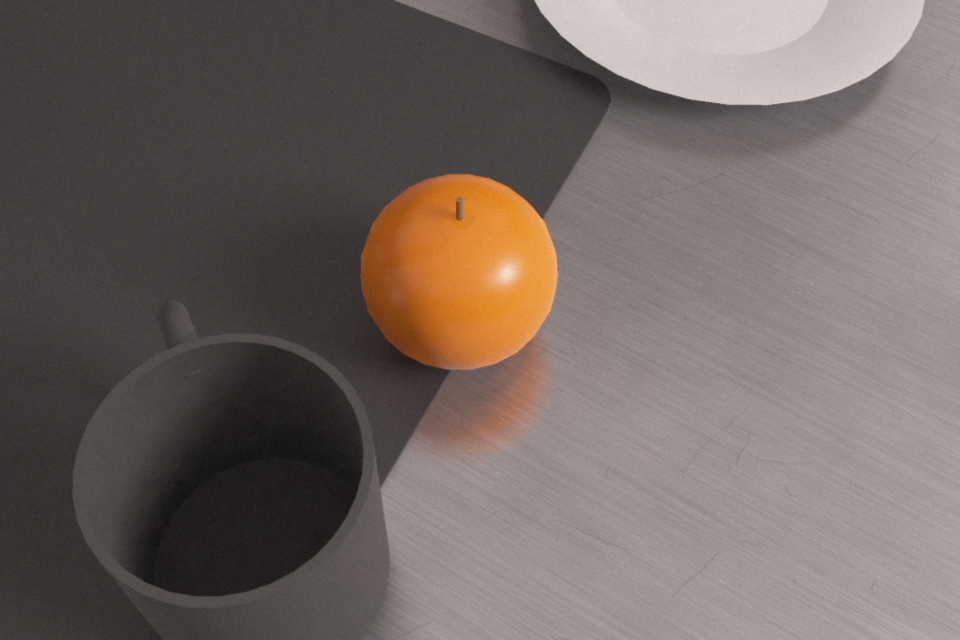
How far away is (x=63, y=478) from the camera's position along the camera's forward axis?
1.303 feet

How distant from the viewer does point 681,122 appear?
0.50m

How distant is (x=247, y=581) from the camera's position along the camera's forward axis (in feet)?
1.23

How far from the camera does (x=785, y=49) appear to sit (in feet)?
1.68

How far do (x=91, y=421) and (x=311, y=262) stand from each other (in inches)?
5.97

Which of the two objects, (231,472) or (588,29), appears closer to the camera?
(231,472)

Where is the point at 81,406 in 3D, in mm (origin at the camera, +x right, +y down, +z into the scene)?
(-150, 33, 413)

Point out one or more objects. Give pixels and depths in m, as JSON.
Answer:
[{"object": "mug", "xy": [236, 491], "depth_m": 0.392}]

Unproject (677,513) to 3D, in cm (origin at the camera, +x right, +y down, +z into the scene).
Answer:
(7.2, 7.0, 39.7)

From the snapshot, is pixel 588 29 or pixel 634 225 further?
pixel 588 29

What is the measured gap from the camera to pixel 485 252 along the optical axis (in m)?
0.37

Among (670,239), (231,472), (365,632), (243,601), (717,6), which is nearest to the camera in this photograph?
(243,601)

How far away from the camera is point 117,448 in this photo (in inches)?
12.94

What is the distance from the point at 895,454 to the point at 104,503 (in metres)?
0.28

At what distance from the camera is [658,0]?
1.734ft

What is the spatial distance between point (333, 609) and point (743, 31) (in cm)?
33.9

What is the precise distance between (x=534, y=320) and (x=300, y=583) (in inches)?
5.47

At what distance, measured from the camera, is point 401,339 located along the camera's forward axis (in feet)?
1.28
